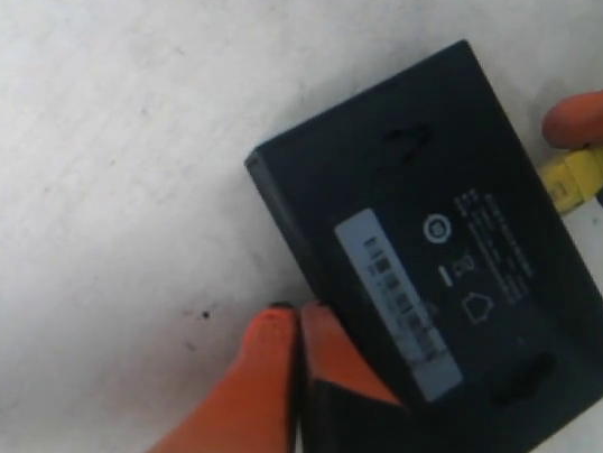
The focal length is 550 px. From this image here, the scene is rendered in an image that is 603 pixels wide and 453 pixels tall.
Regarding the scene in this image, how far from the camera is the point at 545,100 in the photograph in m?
0.16

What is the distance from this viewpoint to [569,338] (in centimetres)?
12.3

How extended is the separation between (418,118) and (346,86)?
0.03 meters

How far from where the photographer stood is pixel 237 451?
0.07 m

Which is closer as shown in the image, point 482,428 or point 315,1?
point 482,428

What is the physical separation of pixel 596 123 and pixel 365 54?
57 mm

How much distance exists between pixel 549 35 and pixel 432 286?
0.09 m

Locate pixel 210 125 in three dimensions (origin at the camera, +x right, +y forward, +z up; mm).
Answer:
(-21, 126, 23)

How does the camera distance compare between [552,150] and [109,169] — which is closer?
[109,169]

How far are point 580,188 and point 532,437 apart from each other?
0.06 m

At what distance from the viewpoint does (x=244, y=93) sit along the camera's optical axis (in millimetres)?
129

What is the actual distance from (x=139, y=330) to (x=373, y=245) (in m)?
0.05

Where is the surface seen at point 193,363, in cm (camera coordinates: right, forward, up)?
(-2.3, 12.1, -3.0)

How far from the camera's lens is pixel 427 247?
0.375ft

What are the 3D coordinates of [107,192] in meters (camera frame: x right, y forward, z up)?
(-0.042, 0.118, 0.007)

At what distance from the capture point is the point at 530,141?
6.03 inches

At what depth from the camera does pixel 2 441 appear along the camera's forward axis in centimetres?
11.0

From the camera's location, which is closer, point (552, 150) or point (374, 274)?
point (374, 274)

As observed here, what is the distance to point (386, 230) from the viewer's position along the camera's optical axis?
11.2 centimetres

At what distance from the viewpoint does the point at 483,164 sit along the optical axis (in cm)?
11.8

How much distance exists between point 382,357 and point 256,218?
0.137 ft
